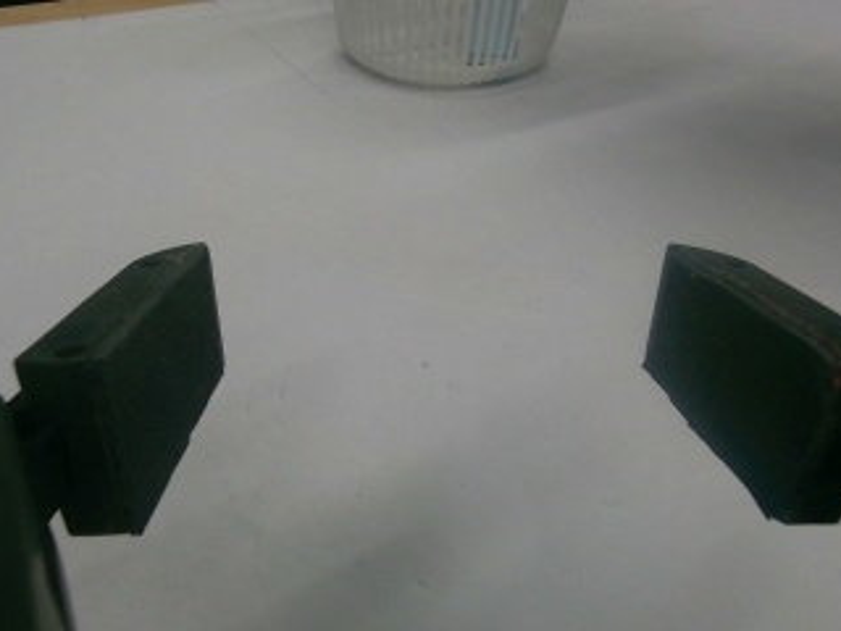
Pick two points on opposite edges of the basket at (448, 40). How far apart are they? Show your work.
Real size ≈ 11.7 cm
Edges: (340, 43), (553, 43)
Size in pixels = 553 − 340 = 213 px
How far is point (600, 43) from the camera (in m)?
0.371
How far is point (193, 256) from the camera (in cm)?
9.8
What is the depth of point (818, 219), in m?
0.242
